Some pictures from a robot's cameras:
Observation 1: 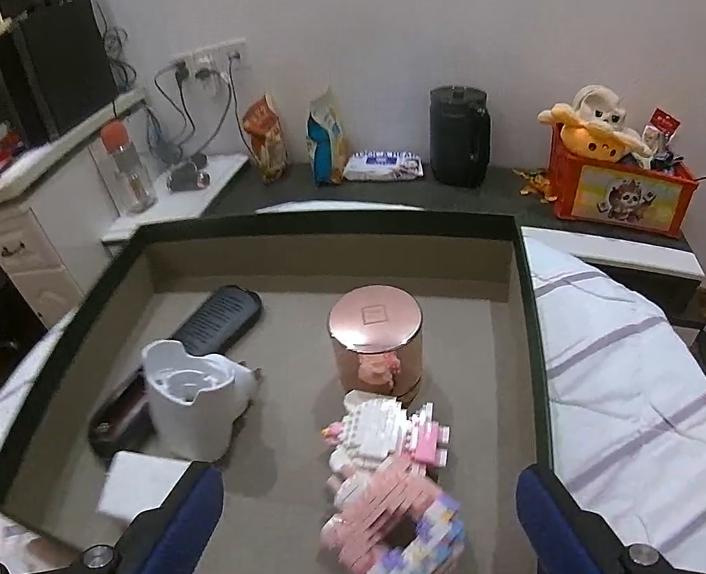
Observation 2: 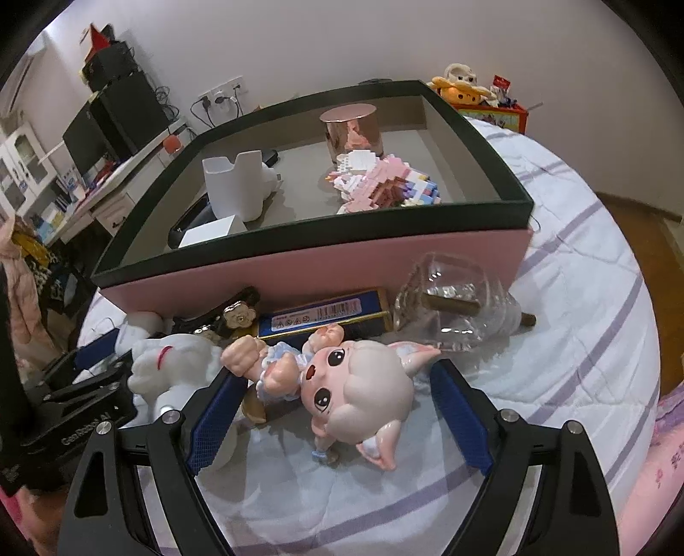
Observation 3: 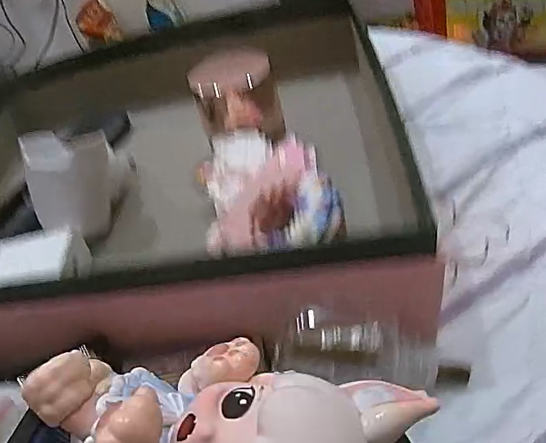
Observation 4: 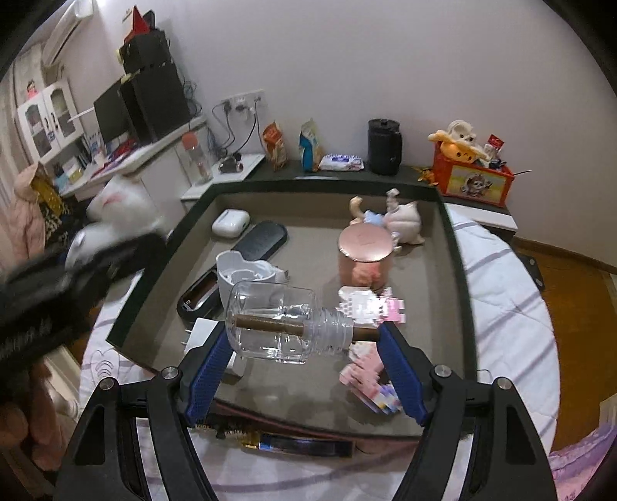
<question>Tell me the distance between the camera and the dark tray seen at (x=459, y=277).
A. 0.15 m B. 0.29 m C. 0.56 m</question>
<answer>A. 0.15 m</answer>
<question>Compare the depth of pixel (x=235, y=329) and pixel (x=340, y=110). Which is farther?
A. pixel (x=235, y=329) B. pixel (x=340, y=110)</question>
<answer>B. pixel (x=340, y=110)</answer>
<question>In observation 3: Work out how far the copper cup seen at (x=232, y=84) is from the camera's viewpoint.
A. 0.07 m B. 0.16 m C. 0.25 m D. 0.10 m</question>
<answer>C. 0.25 m</answer>
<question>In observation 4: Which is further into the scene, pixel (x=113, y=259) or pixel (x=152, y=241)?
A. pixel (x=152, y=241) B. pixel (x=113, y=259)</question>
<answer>A. pixel (x=152, y=241)</answer>
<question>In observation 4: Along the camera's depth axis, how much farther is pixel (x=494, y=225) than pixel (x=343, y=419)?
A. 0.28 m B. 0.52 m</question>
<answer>B. 0.52 m</answer>
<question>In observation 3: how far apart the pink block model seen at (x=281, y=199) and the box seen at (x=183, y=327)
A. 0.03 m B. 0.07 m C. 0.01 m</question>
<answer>B. 0.07 m</answer>
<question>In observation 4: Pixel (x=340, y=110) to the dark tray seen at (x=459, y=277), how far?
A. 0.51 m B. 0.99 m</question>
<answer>B. 0.99 m</answer>
